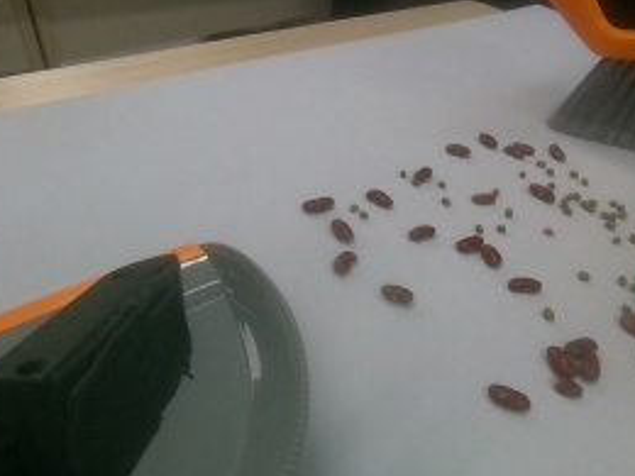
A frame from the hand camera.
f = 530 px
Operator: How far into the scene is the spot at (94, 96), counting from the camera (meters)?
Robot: Approximately 0.374 m.
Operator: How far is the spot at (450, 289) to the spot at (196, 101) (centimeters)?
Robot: Approximately 23.0 cm.
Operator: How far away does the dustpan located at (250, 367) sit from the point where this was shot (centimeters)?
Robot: Approximately 20.7 cm.
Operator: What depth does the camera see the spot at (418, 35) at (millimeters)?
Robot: Approximately 515 mm.
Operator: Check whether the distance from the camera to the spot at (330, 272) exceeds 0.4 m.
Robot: No.
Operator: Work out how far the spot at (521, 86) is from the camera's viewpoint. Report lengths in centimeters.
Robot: Approximately 44.0 cm.
